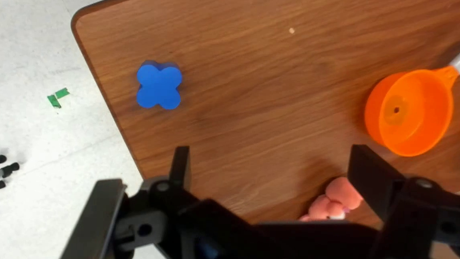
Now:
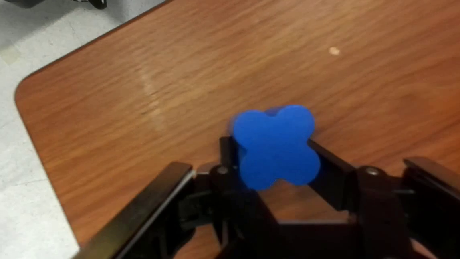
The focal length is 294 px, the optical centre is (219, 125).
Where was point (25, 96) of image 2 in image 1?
[83, 27]
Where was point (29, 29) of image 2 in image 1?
out of view
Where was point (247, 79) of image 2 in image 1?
[239, 40]
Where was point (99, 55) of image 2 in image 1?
[143, 7]
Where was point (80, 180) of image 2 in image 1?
[124, 90]
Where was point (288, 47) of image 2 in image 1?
[266, 24]
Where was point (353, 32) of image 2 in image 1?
[304, 20]
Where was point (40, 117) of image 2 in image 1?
[97, 45]
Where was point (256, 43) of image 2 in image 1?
[248, 17]
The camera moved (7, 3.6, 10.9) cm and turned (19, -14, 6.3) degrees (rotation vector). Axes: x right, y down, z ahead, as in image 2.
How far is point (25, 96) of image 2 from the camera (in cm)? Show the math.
Same point in image 1: (83, 27)
Lens distortion: small
Without the rotation = (83, 27) rotated by (-19, 14, -6.3) degrees = (163, 141)
Shift in x = 163 - 25 = 138 px
Pixels from centre = 163 - 219 = -56 px
Depth = (focal length * move right - pixels from centre * move ahead) / shift = (294 * 7 - (-56) * 10.9) / 138 = (2058 - (-610.4)) / 138 = 2668.4 / 138 = 19.3 cm
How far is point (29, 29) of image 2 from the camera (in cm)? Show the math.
Same point in image 1: out of view, so can't triangulate
Depth by eye ~ 94.5 cm
